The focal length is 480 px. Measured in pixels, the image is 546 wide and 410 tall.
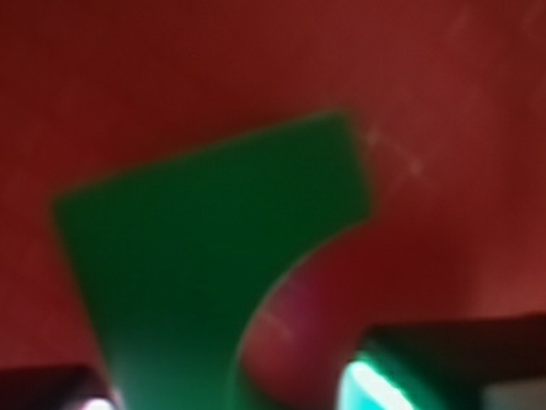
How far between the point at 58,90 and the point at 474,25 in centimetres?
6.7

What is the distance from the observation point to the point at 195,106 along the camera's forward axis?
0.247ft

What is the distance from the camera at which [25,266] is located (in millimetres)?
75

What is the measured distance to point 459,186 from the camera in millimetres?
82

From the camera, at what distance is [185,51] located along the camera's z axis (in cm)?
7.4

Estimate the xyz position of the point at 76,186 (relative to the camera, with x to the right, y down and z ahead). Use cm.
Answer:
(-3.1, -0.3, 7.4)

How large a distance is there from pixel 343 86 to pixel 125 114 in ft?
0.114

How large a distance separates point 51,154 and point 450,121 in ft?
0.213

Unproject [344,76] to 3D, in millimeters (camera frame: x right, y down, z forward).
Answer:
(11, -20, 77)

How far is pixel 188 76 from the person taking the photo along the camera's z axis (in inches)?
2.94

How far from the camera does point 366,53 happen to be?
0.078 metres

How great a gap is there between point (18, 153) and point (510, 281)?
0.086 m

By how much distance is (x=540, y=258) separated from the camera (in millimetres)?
86

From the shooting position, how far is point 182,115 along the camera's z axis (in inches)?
2.96

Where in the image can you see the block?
(196, 247)
